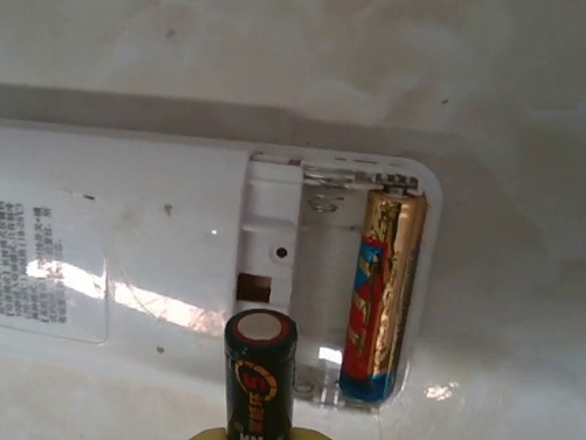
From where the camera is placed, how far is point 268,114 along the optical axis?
0.111 m

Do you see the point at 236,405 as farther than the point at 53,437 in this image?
No

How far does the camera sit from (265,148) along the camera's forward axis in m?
0.108

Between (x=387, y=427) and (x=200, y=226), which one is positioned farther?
(x=387, y=427)

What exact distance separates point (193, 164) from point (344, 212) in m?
0.031

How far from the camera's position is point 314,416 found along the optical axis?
125mm

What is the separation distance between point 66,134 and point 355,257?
0.063 meters

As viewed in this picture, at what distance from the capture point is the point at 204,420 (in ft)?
0.424

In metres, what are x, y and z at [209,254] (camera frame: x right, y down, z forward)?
(-0.016, 0.007, 0.100)

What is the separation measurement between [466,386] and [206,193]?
2.80 inches

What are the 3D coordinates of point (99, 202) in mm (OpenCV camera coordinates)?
(-37, -3, 101)

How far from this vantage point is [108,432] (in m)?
0.134

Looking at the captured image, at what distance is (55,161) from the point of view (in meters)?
0.102

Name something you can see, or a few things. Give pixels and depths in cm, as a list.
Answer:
- dark battery (261,392): 7.7 cm
- white remote control (84,249): 10.3 cm

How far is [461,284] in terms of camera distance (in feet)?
0.375

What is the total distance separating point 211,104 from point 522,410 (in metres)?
0.094

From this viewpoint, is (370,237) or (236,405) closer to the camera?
(236,405)

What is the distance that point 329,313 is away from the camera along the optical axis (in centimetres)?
11.7
